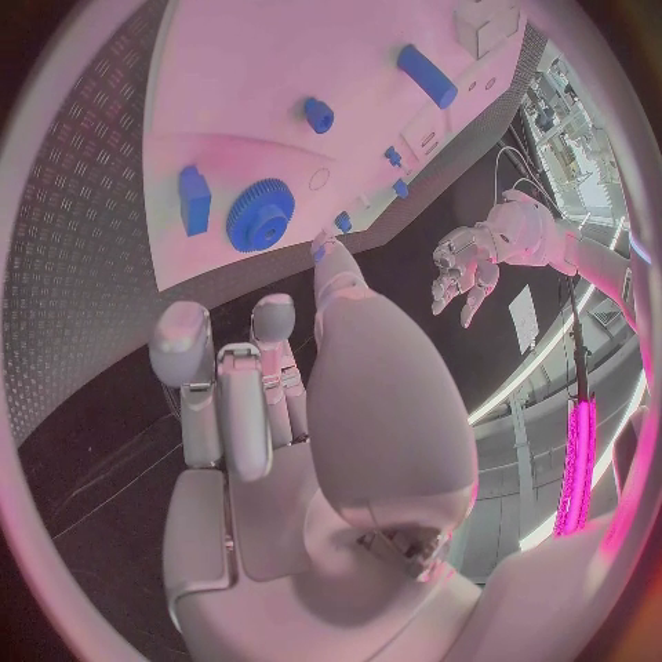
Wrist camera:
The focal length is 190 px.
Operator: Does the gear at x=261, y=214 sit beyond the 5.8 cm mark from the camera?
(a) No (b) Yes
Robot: b
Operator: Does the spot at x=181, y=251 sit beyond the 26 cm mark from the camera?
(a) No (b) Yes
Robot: a
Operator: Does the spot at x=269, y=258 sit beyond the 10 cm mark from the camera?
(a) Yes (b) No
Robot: a
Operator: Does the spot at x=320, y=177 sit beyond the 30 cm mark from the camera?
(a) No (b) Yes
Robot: a
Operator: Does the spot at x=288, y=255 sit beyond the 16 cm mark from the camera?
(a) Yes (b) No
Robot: a
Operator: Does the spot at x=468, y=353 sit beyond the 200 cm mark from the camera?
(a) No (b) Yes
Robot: a
